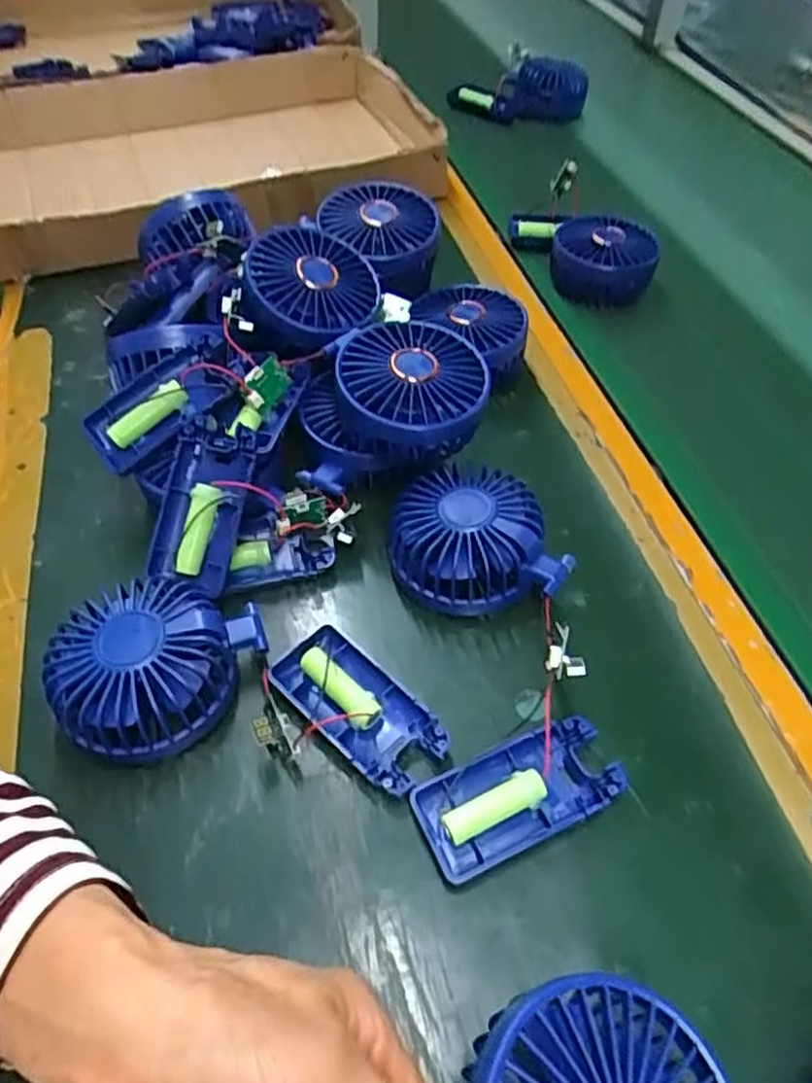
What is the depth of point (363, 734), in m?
0.338
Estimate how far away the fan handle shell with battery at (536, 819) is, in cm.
32.5
